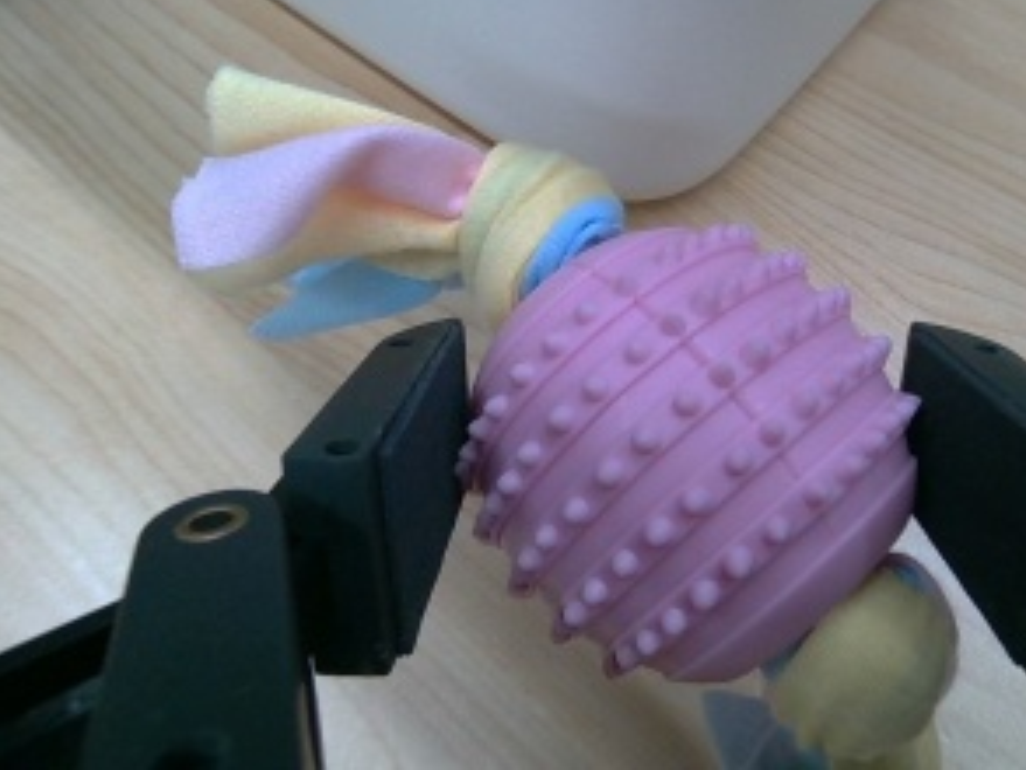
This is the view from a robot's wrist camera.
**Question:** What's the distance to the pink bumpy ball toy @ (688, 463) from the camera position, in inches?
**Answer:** 3.1

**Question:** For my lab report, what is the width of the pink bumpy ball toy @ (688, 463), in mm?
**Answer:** 50

